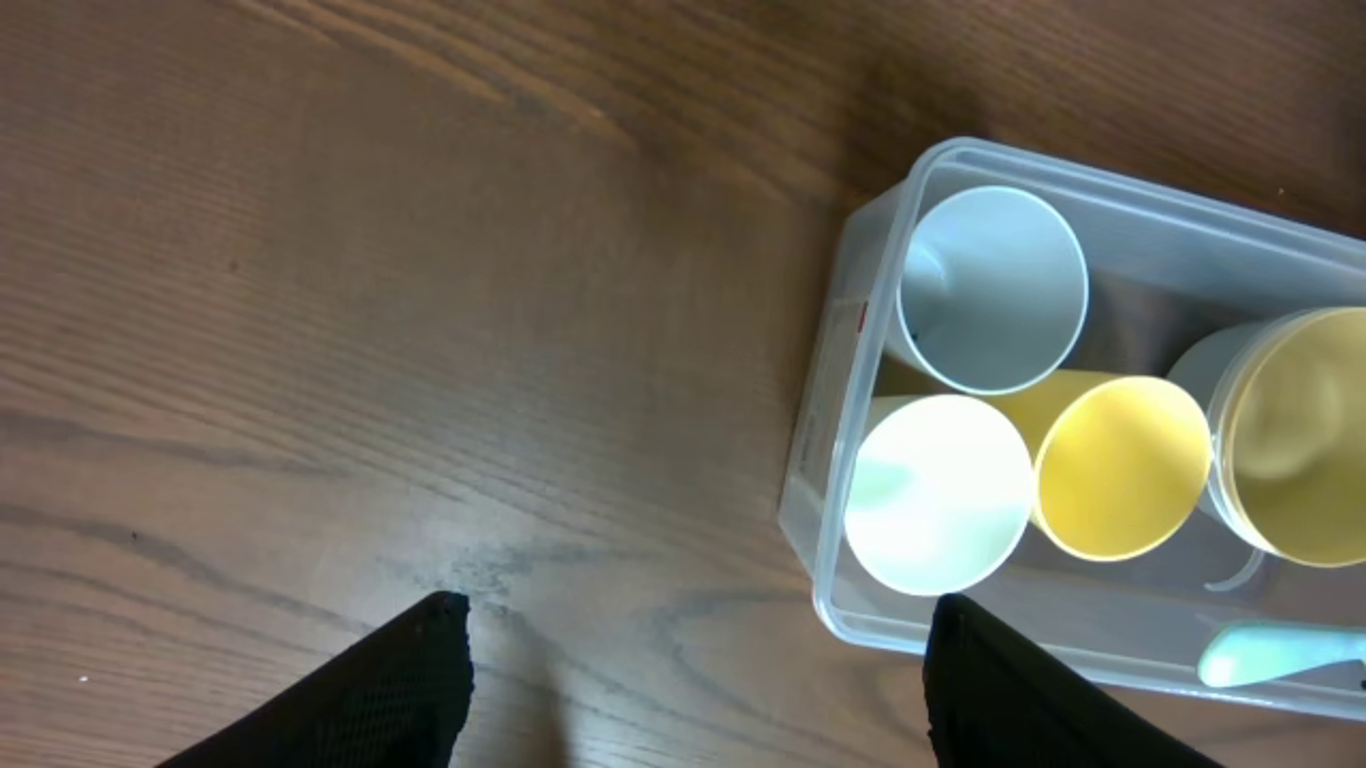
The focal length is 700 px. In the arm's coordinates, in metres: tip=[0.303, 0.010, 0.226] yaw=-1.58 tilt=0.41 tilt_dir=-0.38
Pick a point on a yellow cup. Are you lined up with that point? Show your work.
Yellow cup: pixel (1113, 427)
Where the gripper would land: (611, 416)
Offset right in the image ≈ 0.199 m
Offset up in the image ≈ 0.005 m
Image right, in the arm's axes = (cos(yaw), sin(yaw)) = (cos(-1.58), sin(-1.58)) = (-0.009, -1.000)
Image up, in the arm's axes = (-sin(yaw), cos(yaw)) = (1.000, -0.009)
Move = offset right × image right + offset up × image up = 0.199 × (-0.009, -1.000) + 0.005 × (1.000, -0.009) = (0.003, -0.199) m
New position = tip + move = (0.303, 0.010) + (0.003, -0.199) = (0.306, -0.189) m
Length of the move = √(0.003² + (-0.199)²) = 0.199 m
Lined up (within 0.02 m)? 0.199 ≥ 0.02, so no
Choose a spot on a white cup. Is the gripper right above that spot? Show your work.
White cup: pixel (942, 489)
Where the gripper would land: (611, 416)
Offset right in the image ≈ 0.122 m
Offset up in the image ≈ -0.018 m
Image right, in the arm's axes = (cos(yaw), sin(yaw)) = (cos(-1.58), sin(-1.58)) = (-0.009, -1.000)
Image up, in the arm's axes = (-sin(yaw), cos(yaw)) = (1.000, -0.009)
Move = offset right × image right + offset up × image up = 0.122 × (-0.009, -1.000) + (-0.018) × (1.000, -0.009) = (-0.019, -0.122) m
New position = tip + move = (0.303, 0.010) + (-0.019, -0.122) = (0.284, -0.112) m
Length of the move = √((-0.019)² + (-0.122)²) = 0.123 m
Lined up (within 0.02 m)? 0.123 ≥ 0.02, so no
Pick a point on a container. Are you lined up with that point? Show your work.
Container: pixel (1202, 265)
Where the gripper would land: (611, 416)
Offset right in the image ≈ 0.262 m
Offset up in the image ≈ 0.074 m
Image right, in the arm's axes = (cos(yaw), sin(yaw)) = (cos(-1.58), sin(-1.58)) = (-0.009, -1.000)
Image up, in the arm's axes = (-sin(yaw), cos(yaw)) = (1.000, -0.009)
Move = offset right × image right + offset up × image up = 0.262 × (-0.009, -1.000) + 0.074 × (1.000, -0.009) = (0.072, -0.263) m
New position = tip + move = (0.303, 0.010) + (0.072, -0.263) = (0.375, -0.253) m
Length of the move = √(0.072² + (-0.263)²) = 0.273 m
Lined up (within 0.02 m)? 0.273 ≥ 0.02, so no
